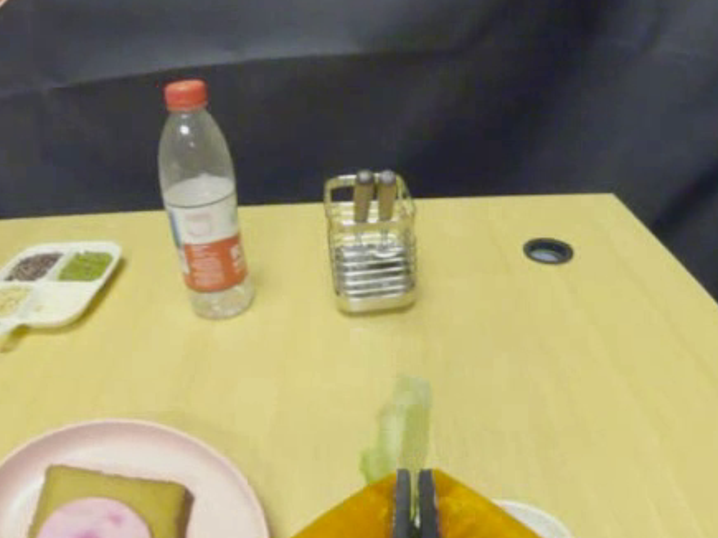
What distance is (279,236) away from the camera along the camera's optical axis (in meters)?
0.642

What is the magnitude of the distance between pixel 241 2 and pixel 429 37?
28.9cm

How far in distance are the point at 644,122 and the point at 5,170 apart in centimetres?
110.2

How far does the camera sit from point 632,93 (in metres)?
0.732

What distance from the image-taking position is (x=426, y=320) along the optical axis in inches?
18.87

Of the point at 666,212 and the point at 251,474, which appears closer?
the point at 251,474

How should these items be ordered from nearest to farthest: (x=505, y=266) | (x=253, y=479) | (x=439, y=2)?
(x=253, y=479), (x=505, y=266), (x=439, y=2)

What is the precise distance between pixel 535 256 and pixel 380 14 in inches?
18.22

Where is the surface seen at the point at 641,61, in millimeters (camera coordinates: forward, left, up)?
(700, -440, 381)

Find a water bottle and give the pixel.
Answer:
(203,210)

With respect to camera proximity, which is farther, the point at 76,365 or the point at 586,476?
the point at 76,365

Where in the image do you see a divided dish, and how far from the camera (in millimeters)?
(47, 283), 534 millimeters

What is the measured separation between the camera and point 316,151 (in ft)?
2.652

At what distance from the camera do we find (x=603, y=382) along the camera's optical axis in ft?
1.249

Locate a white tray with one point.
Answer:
(547,525)

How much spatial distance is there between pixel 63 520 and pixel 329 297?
34.9cm

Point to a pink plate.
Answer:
(2, 530)

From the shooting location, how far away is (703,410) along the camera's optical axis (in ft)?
1.082

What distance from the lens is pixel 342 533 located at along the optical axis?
11.0 centimetres

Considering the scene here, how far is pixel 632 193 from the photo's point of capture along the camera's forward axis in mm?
826

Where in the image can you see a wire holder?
(373,243)

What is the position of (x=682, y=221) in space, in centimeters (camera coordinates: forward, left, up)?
(82.7, -57.8, 9.3)

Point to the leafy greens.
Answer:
[406,428]
